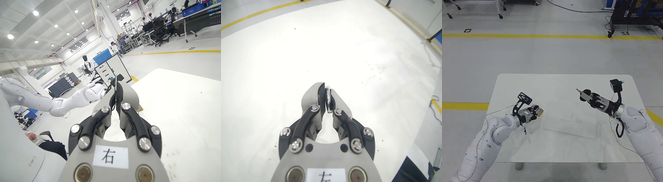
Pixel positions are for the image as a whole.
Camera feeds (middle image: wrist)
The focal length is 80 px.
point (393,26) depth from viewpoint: 39.0 centimetres.
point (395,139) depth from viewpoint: 21.2 centimetres.
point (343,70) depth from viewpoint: 24.7 centimetres.
